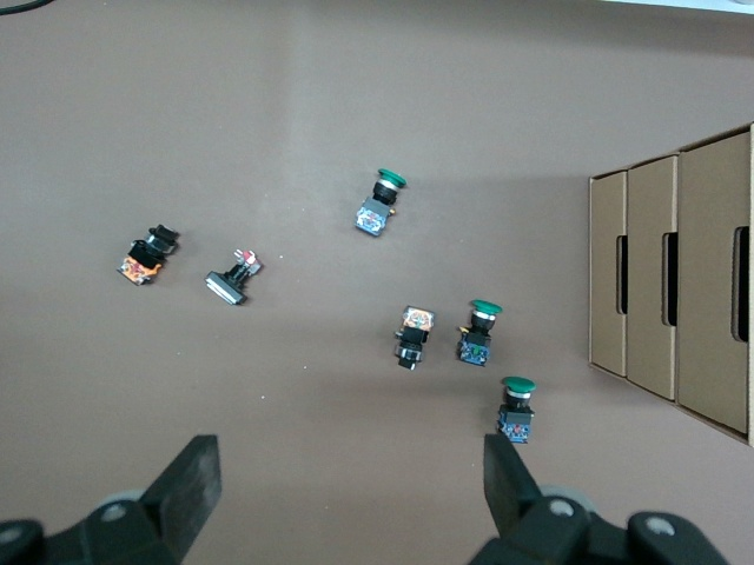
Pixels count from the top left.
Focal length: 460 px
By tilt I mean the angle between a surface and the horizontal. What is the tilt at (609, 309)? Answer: 89°.
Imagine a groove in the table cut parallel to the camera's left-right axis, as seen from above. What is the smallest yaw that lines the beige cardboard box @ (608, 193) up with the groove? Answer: 89°.
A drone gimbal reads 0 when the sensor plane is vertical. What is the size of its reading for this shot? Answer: 87°.
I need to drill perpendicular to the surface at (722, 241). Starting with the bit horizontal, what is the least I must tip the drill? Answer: 0°.
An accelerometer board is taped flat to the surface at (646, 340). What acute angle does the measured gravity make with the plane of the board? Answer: 1°.
